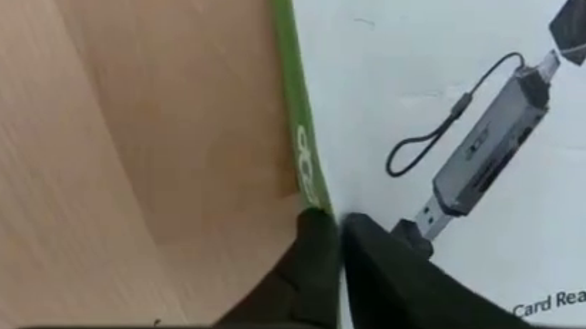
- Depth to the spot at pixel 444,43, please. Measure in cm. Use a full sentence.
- The distance from the camera to the spot at pixel 444,43 is 10 cm.
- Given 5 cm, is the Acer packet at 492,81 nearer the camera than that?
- No
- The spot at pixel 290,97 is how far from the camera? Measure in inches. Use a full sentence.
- From the lens, the spot at pixel 290,97 is about 4 in away.
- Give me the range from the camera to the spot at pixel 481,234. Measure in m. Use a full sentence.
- From the lens, the spot at pixel 481,234 is about 0.11 m away.
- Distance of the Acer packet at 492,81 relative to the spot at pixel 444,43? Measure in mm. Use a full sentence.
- Measured point to point, the spot at pixel 444,43 and the Acer packet at 492,81 are 14 mm apart.
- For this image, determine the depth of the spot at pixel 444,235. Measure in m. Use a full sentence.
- The spot at pixel 444,235 sits 0.11 m from the camera.
